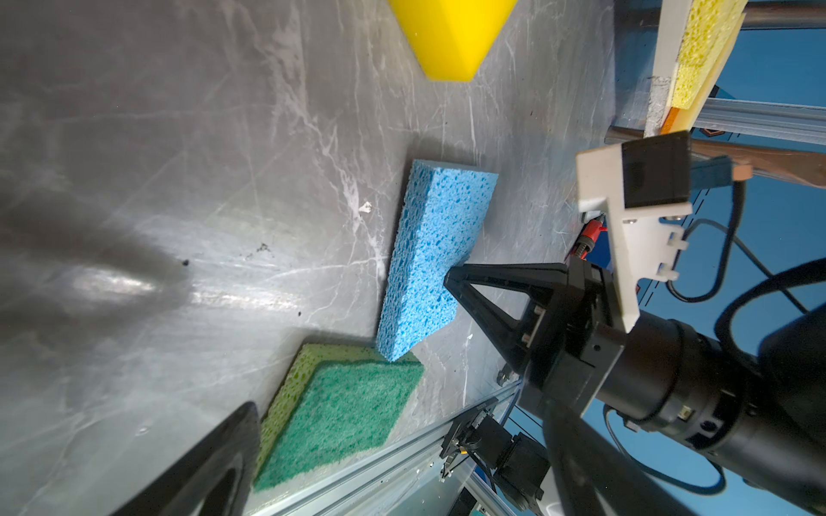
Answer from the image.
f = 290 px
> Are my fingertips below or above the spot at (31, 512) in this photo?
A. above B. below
A
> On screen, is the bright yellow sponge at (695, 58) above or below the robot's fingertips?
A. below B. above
B
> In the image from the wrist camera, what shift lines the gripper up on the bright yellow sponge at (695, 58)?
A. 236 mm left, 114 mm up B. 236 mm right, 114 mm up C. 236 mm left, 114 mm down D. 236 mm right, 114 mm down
B
